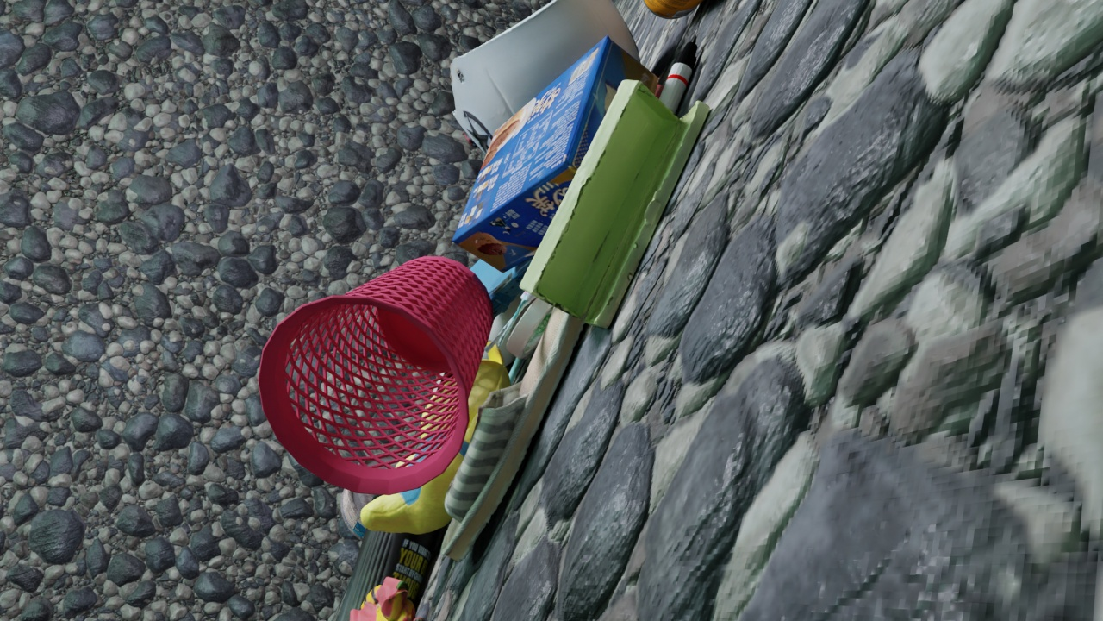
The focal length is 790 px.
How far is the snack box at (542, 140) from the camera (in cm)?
76.6
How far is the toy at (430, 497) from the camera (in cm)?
84.7
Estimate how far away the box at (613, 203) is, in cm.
62.5
